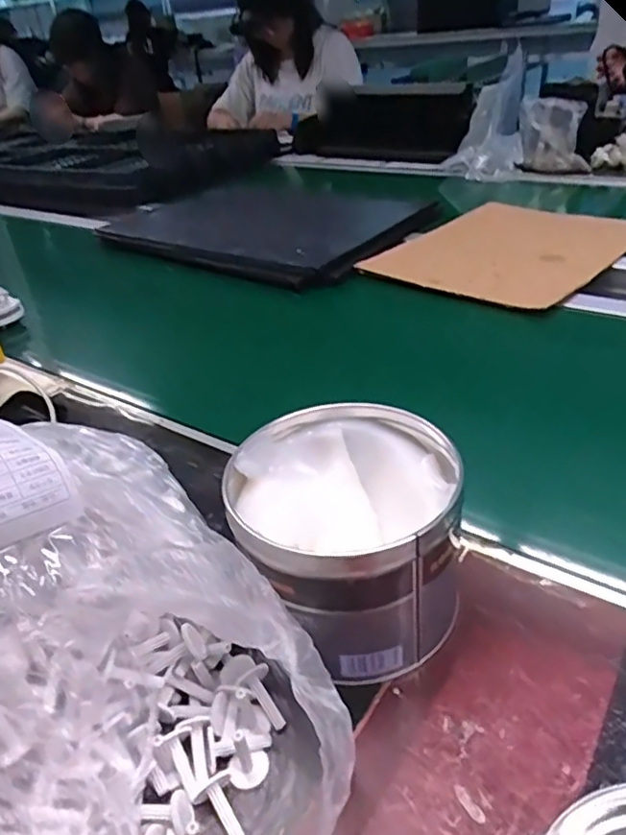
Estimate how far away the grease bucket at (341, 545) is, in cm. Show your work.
Edges: (345, 403), (345, 685)
Actual size: about 16.6 cm
Size in the image = 685 - 403 = 282 px
Focal length: about 610 px
Distance from the camera = focal length * actual size / size in the image = 610 * 16.6 / 282 = 35.9 cm
